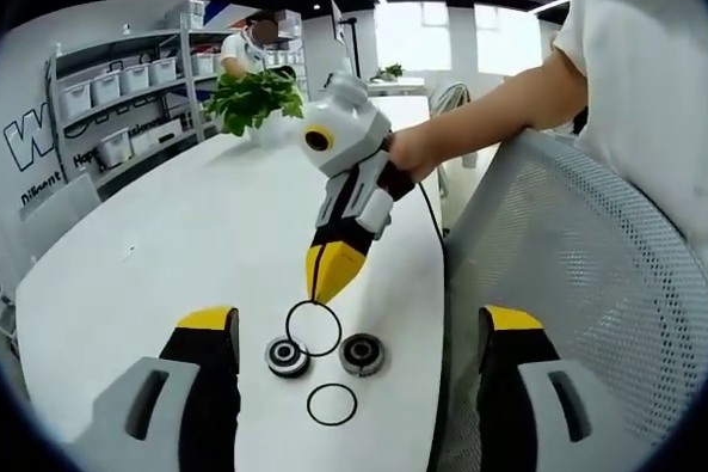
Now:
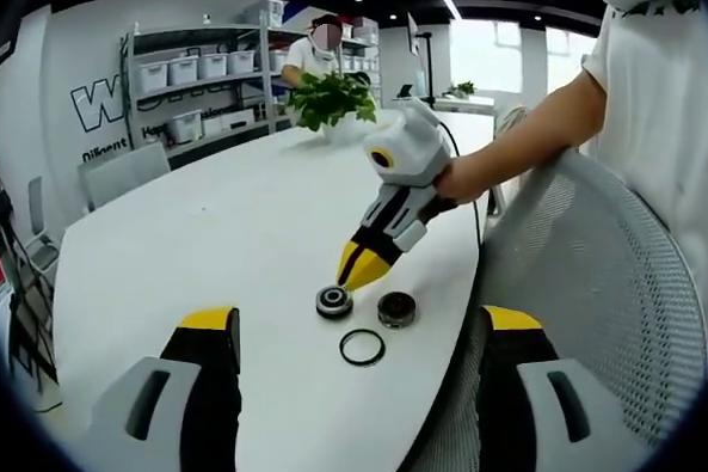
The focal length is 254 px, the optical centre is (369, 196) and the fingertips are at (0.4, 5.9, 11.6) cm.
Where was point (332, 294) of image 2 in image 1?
[283, 349]
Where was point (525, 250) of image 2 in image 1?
[502, 254]
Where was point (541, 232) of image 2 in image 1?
[516, 230]
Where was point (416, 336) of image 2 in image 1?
[392, 380]
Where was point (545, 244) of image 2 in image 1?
[522, 243]
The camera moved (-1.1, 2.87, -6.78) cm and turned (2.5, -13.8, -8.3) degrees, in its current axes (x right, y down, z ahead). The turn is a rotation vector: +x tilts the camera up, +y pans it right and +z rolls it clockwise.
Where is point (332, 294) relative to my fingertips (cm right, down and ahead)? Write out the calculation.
In image 1: (283, 349)
Lens distortion: too large to triangulate
Estimated depth ≈ 27.4 cm
Right of the camera ≈ -4.2 cm
Down from the camera ≈ 11.3 cm
From the fingertips = (right, down, depth) - fingertips = (-4.2, 11.3, 27.4) - (0.4, 5.9, 11.6) = (-4.6, 5.4, 15.8) cm
If I closed now, would that point be between the fingertips? no
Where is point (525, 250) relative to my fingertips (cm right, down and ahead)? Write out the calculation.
In image 1: (502, 254)
Lens distortion: too large to triangulate
Estimated depth ≈ 26.7 cm
Right of the camera ≈ 19.5 cm
Down from the camera ≈ 6.8 cm
From the fingertips = (right, down, depth) - fingertips = (19.5, 6.8, 26.7) - (0.4, 5.9, 11.6) = (19.1, 0.9, 15.1) cm
If I closed now, would that point be between the fingertips? no
